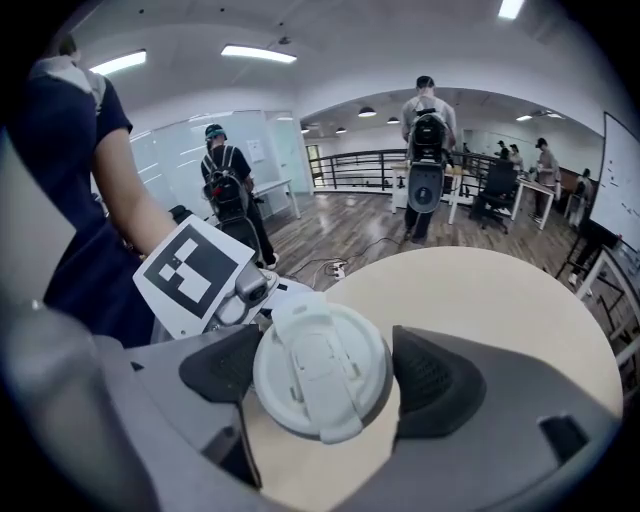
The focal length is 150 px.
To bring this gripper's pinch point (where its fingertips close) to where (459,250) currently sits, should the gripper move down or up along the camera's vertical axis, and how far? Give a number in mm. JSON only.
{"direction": "up", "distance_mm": 62}

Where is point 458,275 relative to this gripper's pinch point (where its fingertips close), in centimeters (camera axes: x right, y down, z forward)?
(35.3, 0.4, 20.5)

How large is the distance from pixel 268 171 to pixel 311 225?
6.169ft

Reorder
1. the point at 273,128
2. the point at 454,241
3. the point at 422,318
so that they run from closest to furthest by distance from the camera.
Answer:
the point at 422,318 < the point at 454,241 < the point at 273,128

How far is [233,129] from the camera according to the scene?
82.71 inches

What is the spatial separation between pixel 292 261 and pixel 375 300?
1.461m

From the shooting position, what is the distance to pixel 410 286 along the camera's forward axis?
0.321 m

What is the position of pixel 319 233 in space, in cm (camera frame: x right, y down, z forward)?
(-6.6, -28.2, 210.7)

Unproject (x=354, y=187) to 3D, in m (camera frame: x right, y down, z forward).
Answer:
(0.752, -1.639, 3.534)

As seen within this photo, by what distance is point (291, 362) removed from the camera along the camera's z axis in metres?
0.073

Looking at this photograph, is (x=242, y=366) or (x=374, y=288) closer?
(x=242, y=366)

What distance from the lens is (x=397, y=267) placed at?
0.374 meters

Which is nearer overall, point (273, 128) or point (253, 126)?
point (253, 126)

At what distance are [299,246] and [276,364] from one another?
187.7cm

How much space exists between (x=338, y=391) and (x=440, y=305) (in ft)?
1.070

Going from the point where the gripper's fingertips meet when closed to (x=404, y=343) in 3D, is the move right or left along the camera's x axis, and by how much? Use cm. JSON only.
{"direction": "right", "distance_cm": 4.9}

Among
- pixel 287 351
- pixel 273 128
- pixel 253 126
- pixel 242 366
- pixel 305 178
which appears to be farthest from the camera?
pixel 305 178

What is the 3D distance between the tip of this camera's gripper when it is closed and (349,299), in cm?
22.9

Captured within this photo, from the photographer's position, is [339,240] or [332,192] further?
[332,192]

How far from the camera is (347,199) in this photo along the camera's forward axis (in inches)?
122.83

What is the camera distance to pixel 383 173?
2.890 metres

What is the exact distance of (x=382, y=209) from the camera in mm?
2435

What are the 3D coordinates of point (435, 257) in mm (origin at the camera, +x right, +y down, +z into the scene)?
(318, 12, 375)

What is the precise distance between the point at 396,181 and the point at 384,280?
89.02 inches

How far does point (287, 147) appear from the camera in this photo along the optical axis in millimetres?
3238

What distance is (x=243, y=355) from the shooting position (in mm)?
62

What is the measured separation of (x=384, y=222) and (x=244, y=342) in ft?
7.383
